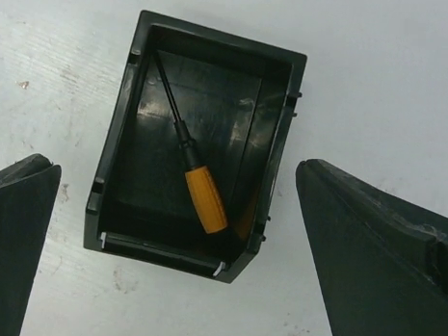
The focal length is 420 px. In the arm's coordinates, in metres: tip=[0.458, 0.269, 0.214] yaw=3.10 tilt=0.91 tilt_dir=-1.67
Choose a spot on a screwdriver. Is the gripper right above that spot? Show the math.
Screwdriver: at (202, 188)
Spot straight below the gripper: (162, 142)
Gap right in the picture: about 0.032 m
Gap up in the picture: about -0.036 m
Picture right, in the arm's axes = (cos(yaw), sin(yaw)) = (cos(3.10), sin(3.10)) = (-0.999, 0.042)
Picture up, in the arm's axes = (-sin(yaw), cos(yaw)) = (-0.042, -0.999)
Move = gap right * picture right + gap up * picture up = 0.032 * (-0.999, 0.042) + (-0.036) * (-0.042, -0.999) = (-0.030, 0.037) m
Goal = tip + move = (0.458, 0.269) + (-0.030, 0.037) = (0.428, 0.306) m
Length of the move = sqrt((-0.030)^2 + 0.037^2) = 0.048 m
Lined up (within 0.02 m)? 0.048 >= 0.02, so no
